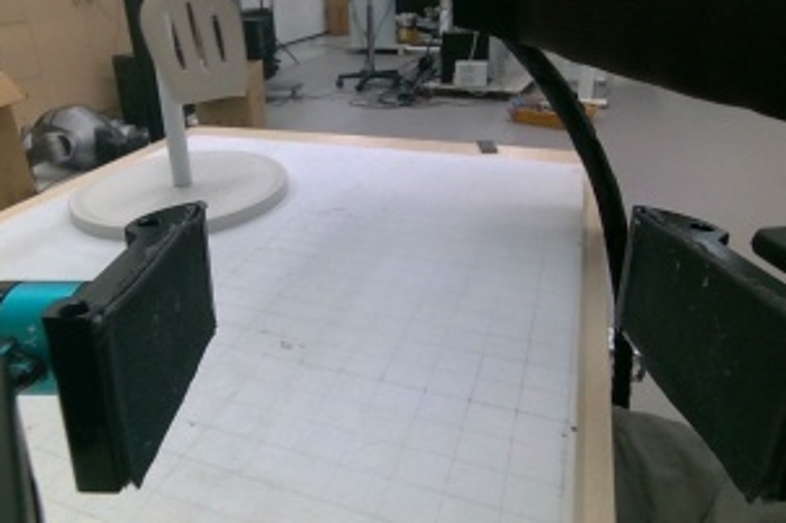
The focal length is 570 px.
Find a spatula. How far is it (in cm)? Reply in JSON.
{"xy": [191, 29], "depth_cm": 43.4}
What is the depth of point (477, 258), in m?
0.428
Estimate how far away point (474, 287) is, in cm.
39.2
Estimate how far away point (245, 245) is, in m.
0.462
